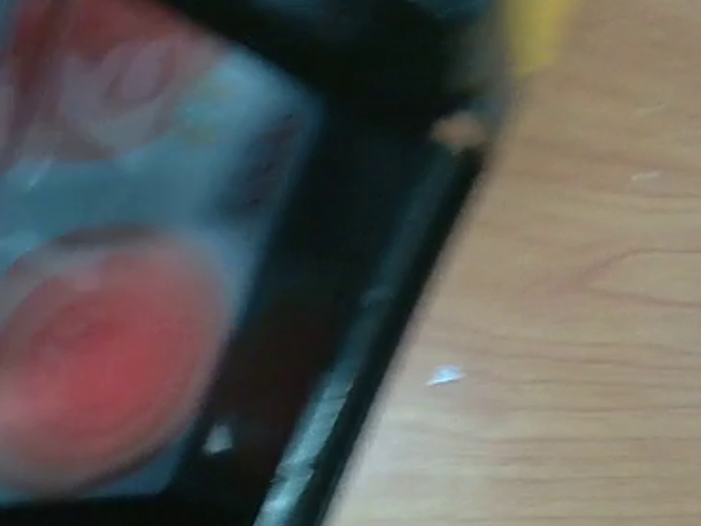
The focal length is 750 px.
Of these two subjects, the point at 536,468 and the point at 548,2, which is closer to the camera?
the point at 548,2

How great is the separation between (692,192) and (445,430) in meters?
0.091

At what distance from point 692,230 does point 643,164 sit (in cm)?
2.8

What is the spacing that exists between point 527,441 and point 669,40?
10.7 centimetres

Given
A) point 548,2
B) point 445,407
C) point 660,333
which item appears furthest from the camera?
point 660,333

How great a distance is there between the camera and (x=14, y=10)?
13.1 centimetres

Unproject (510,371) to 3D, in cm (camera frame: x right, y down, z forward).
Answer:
(4.1, 2.8, 19.2)

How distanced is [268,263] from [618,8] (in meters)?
0.101

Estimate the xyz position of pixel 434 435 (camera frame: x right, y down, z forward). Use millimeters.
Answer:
(21, 44, 188)

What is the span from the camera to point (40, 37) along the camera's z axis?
0.440 feet

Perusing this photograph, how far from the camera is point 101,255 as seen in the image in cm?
14.4

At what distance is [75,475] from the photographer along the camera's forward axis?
152 mm

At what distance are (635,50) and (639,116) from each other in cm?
1.6

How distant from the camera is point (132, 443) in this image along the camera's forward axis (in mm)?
155

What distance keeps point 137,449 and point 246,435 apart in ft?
0.076

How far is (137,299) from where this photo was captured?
149mm

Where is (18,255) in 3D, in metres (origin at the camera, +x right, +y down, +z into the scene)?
(-0.062, -0.001, 0.138)

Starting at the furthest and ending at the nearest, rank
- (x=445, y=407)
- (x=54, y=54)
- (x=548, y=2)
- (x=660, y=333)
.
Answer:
(x=660, y=333)
(x=445, y=407)
(x=548, y=2)
(x=54, y=54)

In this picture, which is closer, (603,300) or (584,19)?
(584,19)

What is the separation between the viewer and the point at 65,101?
138 millimetres

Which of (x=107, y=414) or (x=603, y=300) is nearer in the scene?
(x=107, y=414)

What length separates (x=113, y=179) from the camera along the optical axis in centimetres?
14.4

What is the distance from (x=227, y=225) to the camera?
15.1 cm
